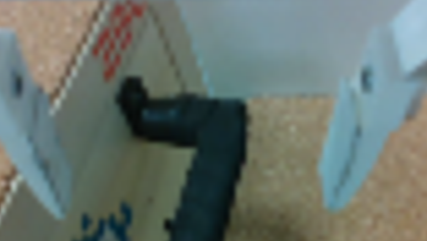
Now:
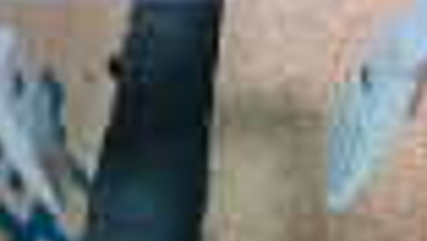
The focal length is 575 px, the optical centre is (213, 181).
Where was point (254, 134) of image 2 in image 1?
[256, 240]
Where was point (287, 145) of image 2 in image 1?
out of view
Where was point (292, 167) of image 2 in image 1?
out of view
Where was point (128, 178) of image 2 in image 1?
out of view
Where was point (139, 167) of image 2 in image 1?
out of view
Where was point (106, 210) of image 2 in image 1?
out of view
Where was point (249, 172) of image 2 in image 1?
out of view
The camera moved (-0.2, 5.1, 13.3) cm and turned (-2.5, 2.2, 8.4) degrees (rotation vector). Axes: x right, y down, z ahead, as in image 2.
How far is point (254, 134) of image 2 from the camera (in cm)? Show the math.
Match in image 1: (256, 240)
Lens distortion: small
With the camera's turn undone = (256, 240) rotated by (2.5, -2.2, -8.4) degrees = (240, 209)
Parallax in y = 209 - 134 = 75 px
Pixels from centre = 209 - 181 = 28 px
Depth = (focal length · move down - pixels from centre · move ahead) / parallax = (575 · 5.1 - 28 · 13.3) / 75 = (2932.5 - 372.4) / 75 = 2560.1 / 75 = 34.1 cm
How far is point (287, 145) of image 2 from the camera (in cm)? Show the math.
Match in image 1: out of view, so can't triangulate
Depth by eye ≈ 32.5 cm
